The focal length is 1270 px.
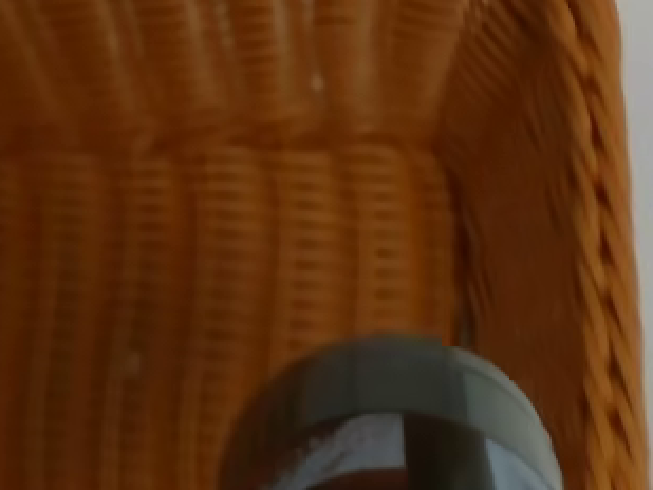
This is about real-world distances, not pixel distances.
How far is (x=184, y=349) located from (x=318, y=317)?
39 mm

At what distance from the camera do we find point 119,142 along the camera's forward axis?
0.376 metres

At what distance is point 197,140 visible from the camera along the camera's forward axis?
373 mm

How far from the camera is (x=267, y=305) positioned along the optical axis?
1.178 feet

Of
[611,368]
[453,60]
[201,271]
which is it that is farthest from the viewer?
[201,271]

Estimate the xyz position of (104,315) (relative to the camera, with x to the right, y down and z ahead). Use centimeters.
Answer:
(-6.3, 2.0, 36.5)

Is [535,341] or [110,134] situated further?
[110,134]

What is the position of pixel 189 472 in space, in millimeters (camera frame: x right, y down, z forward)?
(-38, 63, 349)

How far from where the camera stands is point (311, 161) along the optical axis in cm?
36.8

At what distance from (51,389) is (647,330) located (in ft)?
0.556

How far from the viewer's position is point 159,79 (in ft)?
1.167

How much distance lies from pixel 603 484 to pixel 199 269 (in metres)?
0.145

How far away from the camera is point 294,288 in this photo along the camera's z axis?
0.359 m

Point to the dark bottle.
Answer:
[398, 476]

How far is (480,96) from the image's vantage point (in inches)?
13.19

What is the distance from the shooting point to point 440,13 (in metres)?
0.323

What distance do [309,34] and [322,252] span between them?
6.1cm

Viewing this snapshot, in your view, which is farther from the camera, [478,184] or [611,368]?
[478,184]
